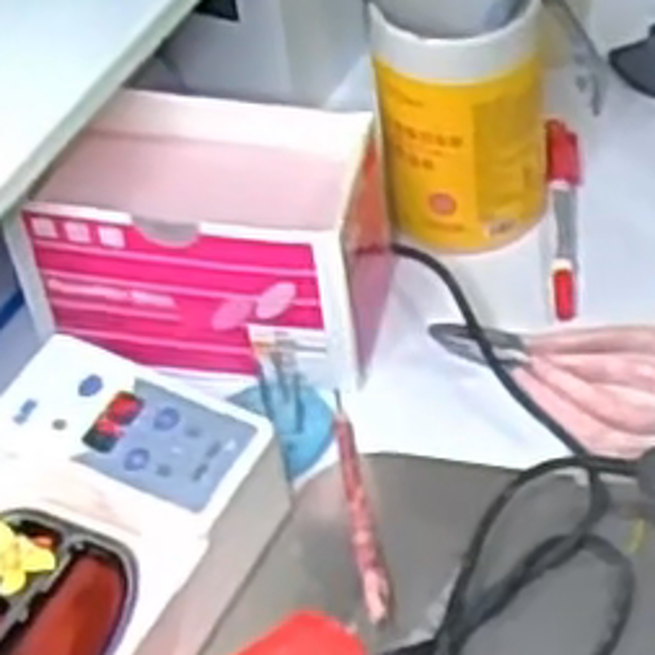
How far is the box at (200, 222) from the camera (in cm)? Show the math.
Edge pixels: (5, 233), (388, 233)
True span ≈ 17.9 cm
Apparent span = 388 − 5 = 383 px
Focal length ≈ 1650 px
Distance from the camera = focal length × true span ÷ apparent span = 1650 × 17.9 ÷ 383 = 77.1 cm
